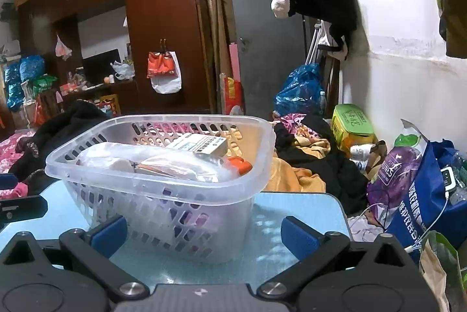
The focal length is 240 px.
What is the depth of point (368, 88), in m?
0.955
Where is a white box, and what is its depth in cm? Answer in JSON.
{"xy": [198, 142], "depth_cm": 33.8}
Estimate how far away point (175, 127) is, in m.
0.393
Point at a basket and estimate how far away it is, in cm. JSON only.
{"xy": [155, 183], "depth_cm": 21.4}
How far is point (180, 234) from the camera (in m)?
0.264
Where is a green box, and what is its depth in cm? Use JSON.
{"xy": [353, 124], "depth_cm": 97.2}
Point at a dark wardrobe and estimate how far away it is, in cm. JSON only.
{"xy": [159, 24], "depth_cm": 218.0}
